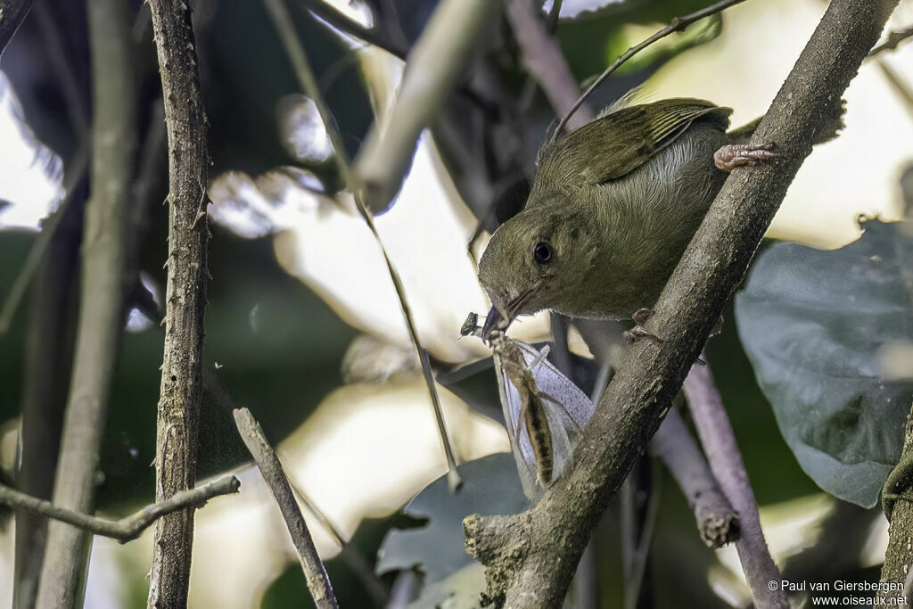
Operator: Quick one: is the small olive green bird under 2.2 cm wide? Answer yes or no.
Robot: No.
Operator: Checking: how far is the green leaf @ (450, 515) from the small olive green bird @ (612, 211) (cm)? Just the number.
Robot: 9.4
